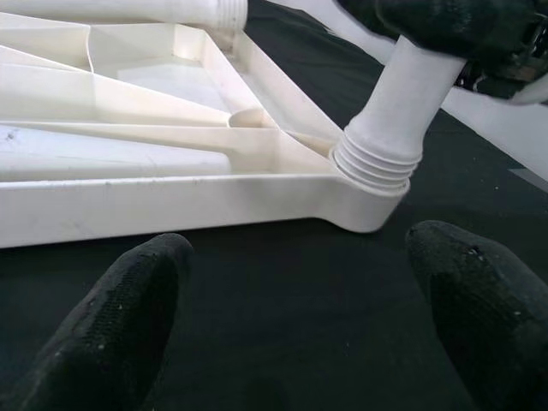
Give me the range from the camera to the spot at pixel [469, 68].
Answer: Approximately 18.6 cm.
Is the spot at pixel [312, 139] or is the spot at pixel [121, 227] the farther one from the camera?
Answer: The spot at pixel [312, 139].
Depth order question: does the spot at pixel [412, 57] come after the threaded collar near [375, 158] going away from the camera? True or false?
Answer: False.
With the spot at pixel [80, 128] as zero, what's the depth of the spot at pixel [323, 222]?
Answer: Approximately 5.6 cm.
